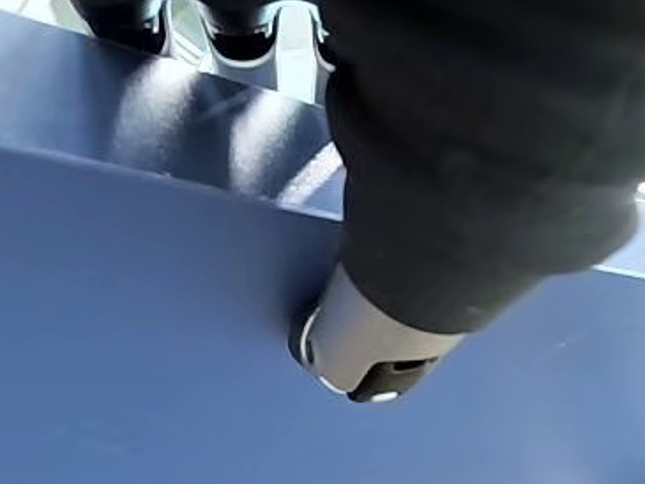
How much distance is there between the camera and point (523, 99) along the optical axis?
5.4 centimetres

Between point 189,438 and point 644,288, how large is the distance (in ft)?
0.418

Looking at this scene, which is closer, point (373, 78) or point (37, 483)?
point (373, 78)

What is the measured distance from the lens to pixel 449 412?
159 mm

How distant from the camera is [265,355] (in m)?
0.128

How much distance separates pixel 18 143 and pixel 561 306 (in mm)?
127

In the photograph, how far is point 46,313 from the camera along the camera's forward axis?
4.35 inches

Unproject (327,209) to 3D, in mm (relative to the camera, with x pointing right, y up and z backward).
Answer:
(1, 6, -106)

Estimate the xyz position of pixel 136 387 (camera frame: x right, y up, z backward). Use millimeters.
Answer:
(-44, -35, -127)

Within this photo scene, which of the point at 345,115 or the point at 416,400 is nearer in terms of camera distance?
the point at 345,115

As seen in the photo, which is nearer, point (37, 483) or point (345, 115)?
point (345, 115)

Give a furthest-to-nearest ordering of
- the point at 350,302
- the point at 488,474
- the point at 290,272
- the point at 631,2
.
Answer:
the point at 488,474, the point at 290,272, the point at 350,302, the point at 631,2

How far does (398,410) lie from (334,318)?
6.4 cm

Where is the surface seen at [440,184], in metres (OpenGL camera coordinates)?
(0.013, 0.006, -0.064)

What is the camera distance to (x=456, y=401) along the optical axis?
0.156 metres

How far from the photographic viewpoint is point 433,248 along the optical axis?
73 millimetres

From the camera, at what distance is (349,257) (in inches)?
3.42

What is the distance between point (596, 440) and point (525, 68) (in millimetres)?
178

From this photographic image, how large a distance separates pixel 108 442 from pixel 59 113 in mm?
84

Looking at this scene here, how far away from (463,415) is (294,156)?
0.096 metres

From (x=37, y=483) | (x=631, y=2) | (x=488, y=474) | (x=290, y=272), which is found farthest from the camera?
(x=488, y=474)

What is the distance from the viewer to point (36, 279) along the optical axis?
10.6 cm

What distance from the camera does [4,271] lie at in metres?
0.103
